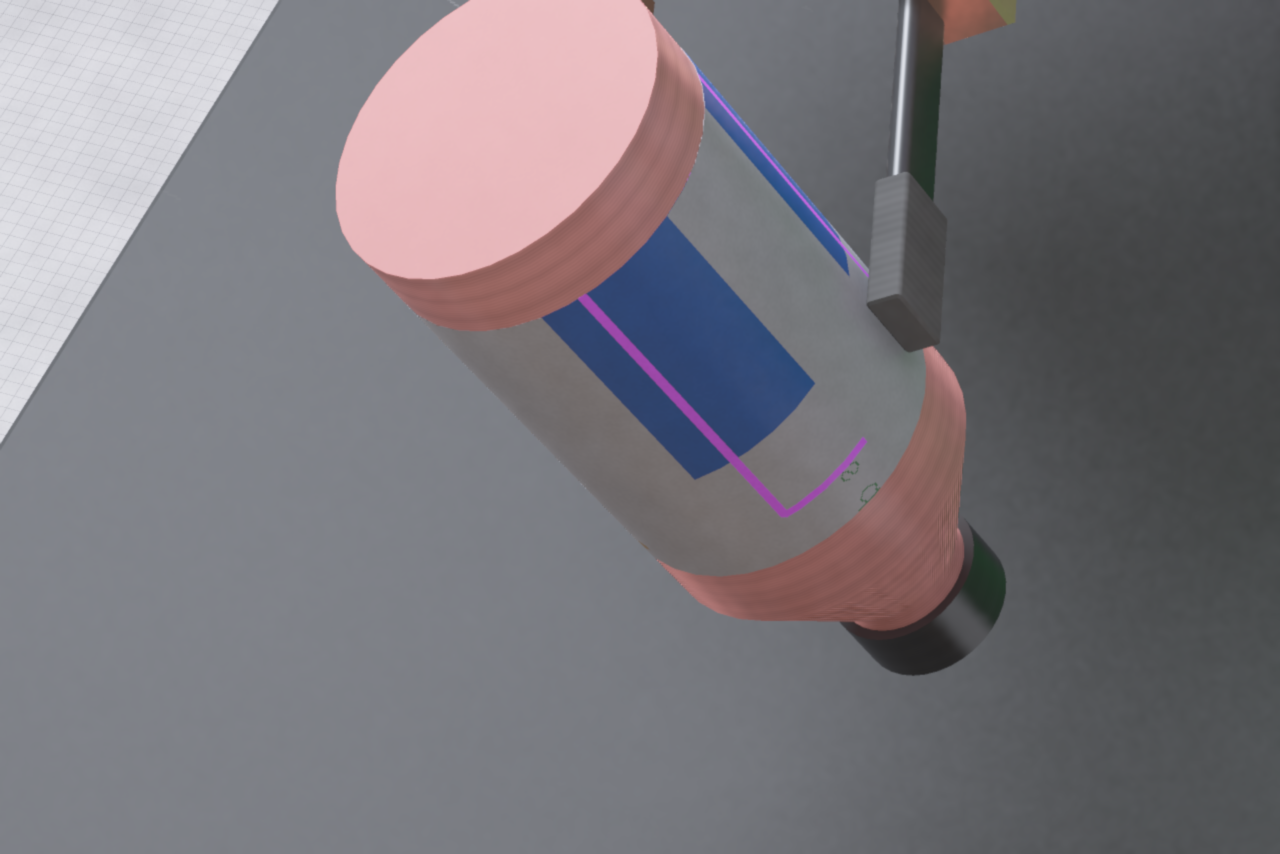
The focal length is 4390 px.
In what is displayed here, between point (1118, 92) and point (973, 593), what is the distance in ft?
1.046

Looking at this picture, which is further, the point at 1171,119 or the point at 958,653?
the point at 1171,119

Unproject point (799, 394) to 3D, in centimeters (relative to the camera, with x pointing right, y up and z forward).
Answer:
(2.7, 0.5, 73.6)

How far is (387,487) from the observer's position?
1.003 m

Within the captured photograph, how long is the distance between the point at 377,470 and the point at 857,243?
0.135 metres

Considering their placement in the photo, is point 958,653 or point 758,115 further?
point 758,115

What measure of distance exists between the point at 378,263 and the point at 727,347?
0.059m

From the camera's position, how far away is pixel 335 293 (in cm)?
104.5

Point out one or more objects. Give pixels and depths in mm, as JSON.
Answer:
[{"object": "bottle", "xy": [671, 321], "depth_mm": 714}]

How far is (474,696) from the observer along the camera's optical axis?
3.152ft

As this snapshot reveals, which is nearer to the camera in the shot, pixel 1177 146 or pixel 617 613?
pixel 617 613

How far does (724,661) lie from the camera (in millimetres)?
968

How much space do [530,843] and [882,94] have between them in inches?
9.82

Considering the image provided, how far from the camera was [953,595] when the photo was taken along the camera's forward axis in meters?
0.800

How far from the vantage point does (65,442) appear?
101.2cm

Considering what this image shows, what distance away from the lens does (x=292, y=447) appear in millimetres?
1011

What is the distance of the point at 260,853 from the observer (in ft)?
3.054

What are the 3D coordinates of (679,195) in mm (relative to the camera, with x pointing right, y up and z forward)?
(6, 37, 706)
